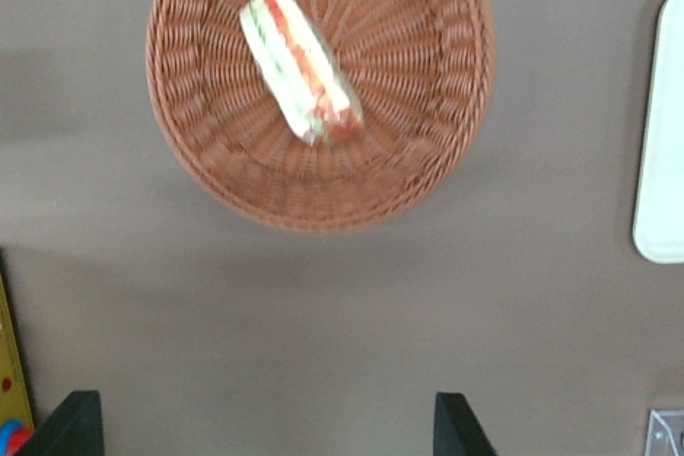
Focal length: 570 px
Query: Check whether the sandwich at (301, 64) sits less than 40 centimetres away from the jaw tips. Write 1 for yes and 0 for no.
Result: 1
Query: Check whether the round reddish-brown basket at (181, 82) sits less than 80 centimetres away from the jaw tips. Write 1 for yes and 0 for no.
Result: 1
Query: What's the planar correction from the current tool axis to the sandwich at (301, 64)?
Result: 0.4 centimetres to the right and 12.4 centimetres up
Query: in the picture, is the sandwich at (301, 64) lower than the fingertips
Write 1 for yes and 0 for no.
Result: 0
